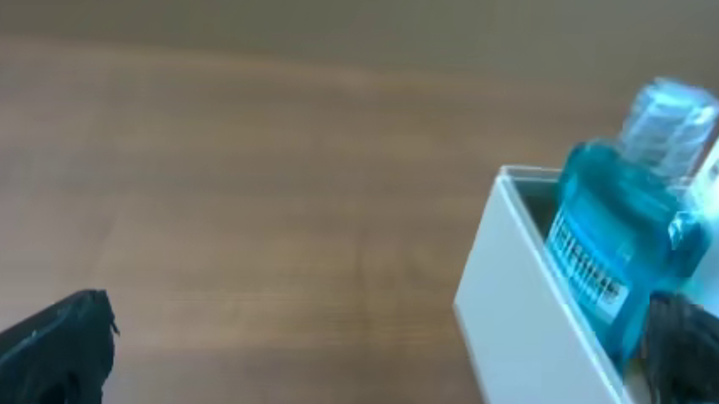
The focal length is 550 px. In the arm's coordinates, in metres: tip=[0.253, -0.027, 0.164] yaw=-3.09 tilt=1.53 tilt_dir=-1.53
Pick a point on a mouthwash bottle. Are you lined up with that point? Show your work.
Mouthwash bottle: at (628, 237)
Going straight down, the gripper lands: below the picture
Offset right in the picture ≈ 0.119 m
Offset up in the picture ≈ 0.115 m
Picture right, in the arm's axes = (cos(yaw), sin(yaw)) = (cos(-3.09), sin(-3.09)) = (-0.999, -0.052)
Picture up, in the arm's axes = (-sin(yaw), cos(yaw)) = (0.052, -0.999)
Move = offset right × picture right + offset up × picture up = 0.119 × (-0.999, -0.052) + 0.115 × (0.052, -0.999) = (-0.113, -0.121) m
New position = tip + move = (0.253, -0.027) + (-0.113, -0.121) = (0.140, -0.148) m
Distance to move = √((-0.113)² + (-0.121)²) = 0.166 m
Lined up (within 0.02 m)? 0.166 ≥ 0.02, so no
